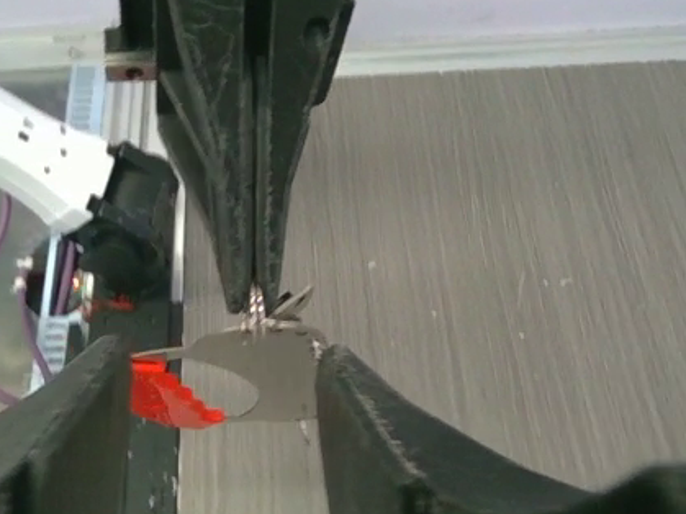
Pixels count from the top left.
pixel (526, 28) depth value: 83 centimeters
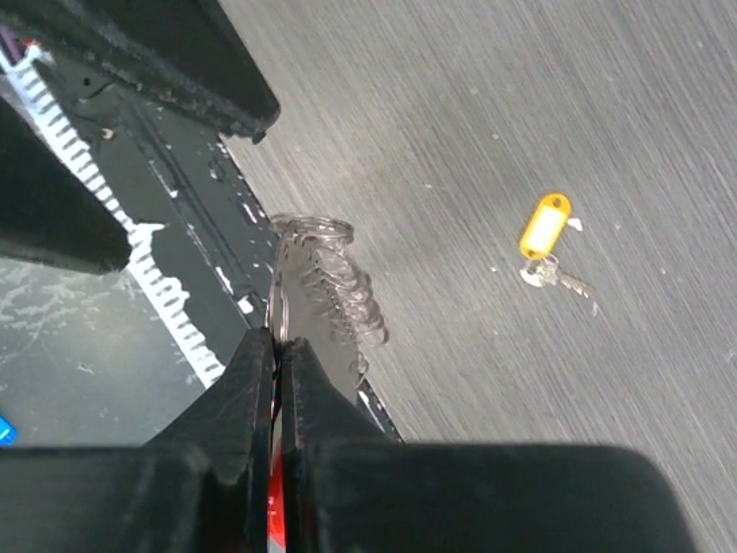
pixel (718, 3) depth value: 38 centimeters
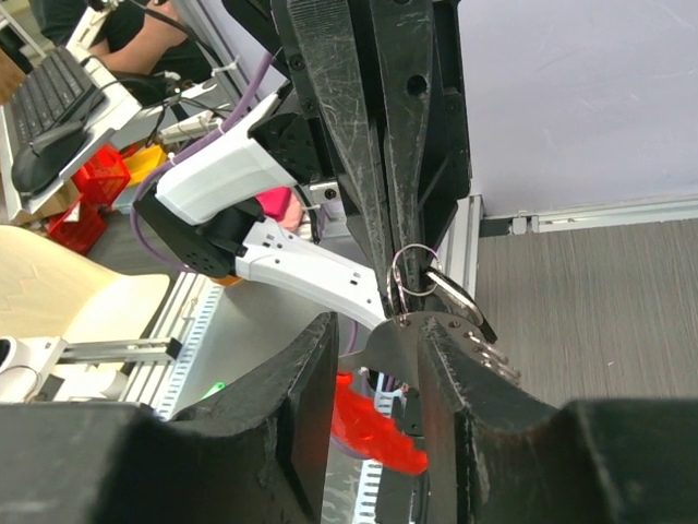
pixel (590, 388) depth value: 53 centimeters
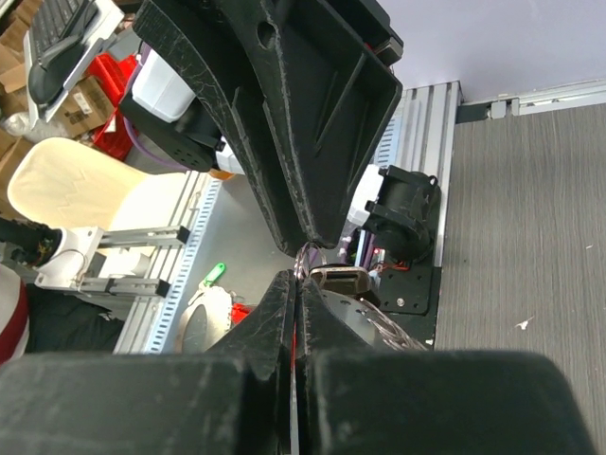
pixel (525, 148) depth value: 58 centimeters
